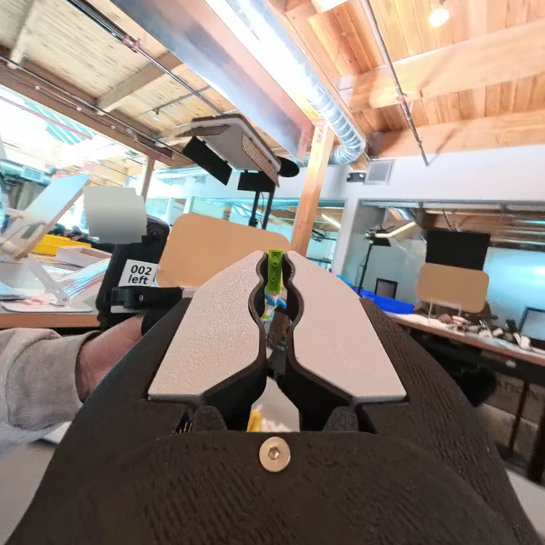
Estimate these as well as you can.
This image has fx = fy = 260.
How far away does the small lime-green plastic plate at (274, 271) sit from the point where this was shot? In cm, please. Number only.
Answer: 13.0
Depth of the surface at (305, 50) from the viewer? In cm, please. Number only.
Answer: 213.6
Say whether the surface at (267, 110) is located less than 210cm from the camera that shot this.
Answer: No.
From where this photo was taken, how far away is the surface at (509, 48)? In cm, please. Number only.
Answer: 218.9
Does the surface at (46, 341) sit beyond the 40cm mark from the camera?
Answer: No.
